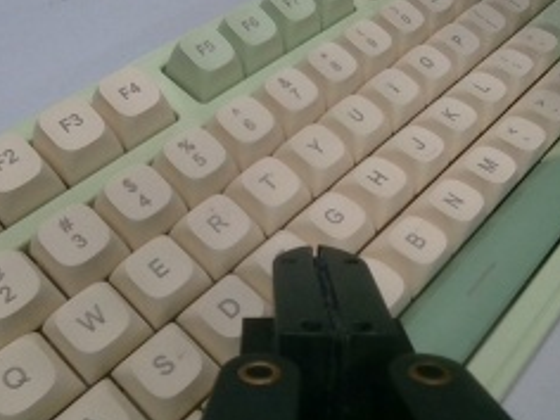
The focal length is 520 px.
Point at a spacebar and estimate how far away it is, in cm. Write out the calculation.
Position in the image: (452, 314)
Opposite edges: (474, 234), (529, 277)
Apparent span = √((529 - 474)² + (277 - 234)²) = 70 px
Real span ≈ 1.7 cm
Distance = focal length · real span / apparent span = 520 · 1.7 / 70 = 12.6 cm
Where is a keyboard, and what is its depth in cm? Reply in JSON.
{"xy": [430, 124], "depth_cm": 15.6}
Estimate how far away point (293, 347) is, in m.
0.07
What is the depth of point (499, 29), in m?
0.18
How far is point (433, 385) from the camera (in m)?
0.06
